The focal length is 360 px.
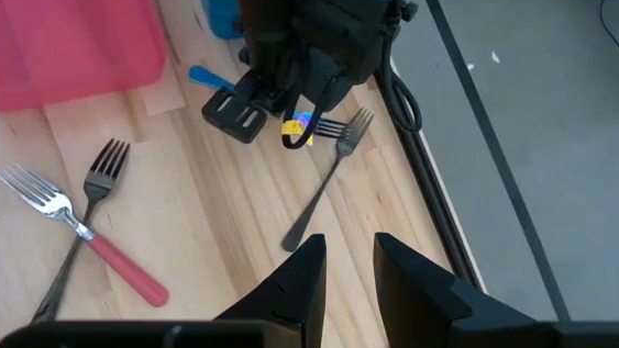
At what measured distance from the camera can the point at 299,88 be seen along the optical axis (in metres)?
0.33

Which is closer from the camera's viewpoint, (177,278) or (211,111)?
(211,111)

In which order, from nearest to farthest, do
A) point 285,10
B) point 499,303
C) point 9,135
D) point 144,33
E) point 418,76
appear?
point 499,303
point 285,10
point 9,135
point 144,33
point 418,76

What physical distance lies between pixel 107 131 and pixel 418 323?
1.324 ft

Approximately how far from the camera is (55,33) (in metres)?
0.39

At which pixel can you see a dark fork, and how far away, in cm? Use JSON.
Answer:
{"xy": [322, 183], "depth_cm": 44.8}

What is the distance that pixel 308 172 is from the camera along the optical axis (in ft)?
1.46

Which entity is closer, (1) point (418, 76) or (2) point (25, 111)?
(2) point (25, 111)

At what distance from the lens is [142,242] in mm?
376

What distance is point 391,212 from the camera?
0.47 meters

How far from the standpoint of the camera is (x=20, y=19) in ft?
1.26

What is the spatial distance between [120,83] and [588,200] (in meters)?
2.12

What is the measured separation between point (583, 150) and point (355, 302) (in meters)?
1.94

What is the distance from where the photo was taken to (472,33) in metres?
1.70

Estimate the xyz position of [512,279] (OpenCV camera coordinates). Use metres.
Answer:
(0.893, 0.463, 1.510)

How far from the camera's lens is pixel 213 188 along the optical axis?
408 mm

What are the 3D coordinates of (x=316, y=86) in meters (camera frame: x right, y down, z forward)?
(0.006, -0.079, 0.324)

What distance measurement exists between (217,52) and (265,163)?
0.487 ft
